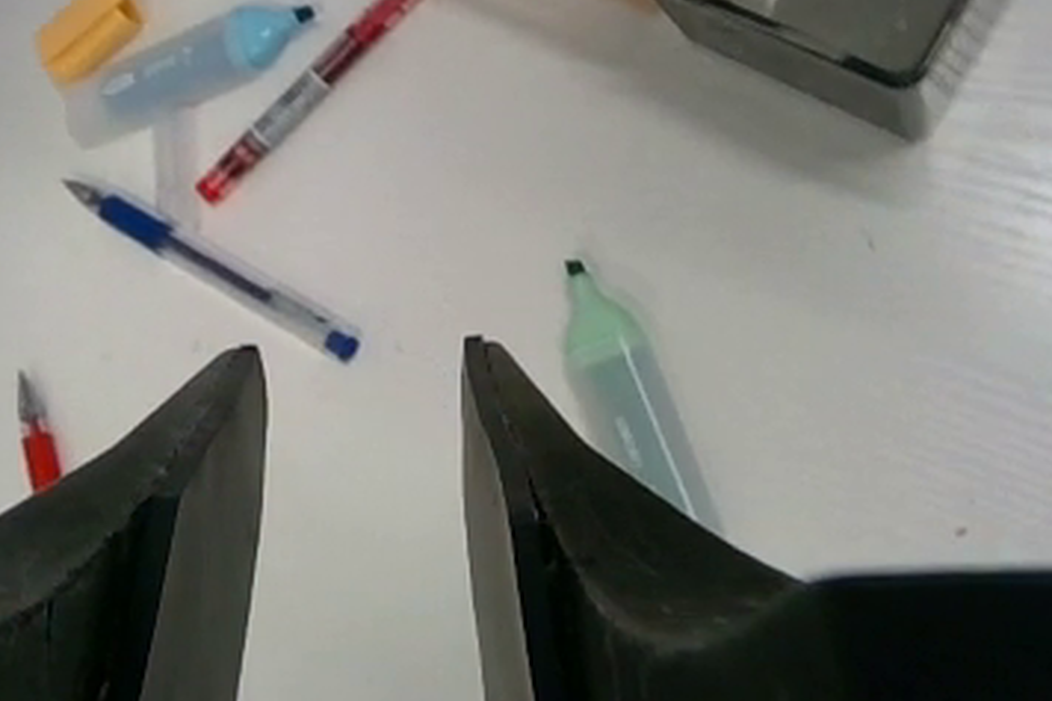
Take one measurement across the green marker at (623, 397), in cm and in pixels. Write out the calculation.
True size: about 2.3 cm
Opposite edges: (586, 412), (663, 382)
Size in the image = sqrt((663 - 586)^2 + (412 - 382)^2) = 83 px
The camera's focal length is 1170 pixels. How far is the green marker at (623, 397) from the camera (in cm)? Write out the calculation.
Distance = focal length * true size / size in the image = 1170 * 2.3 / 83 = 32.4 cm
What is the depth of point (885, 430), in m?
0.293
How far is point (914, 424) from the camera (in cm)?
29.0
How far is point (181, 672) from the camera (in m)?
0.093
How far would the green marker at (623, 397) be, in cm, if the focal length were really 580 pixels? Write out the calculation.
Distance = focal length * true size / size in the image = 580 * 2.3 / 83 = 16.1 cm
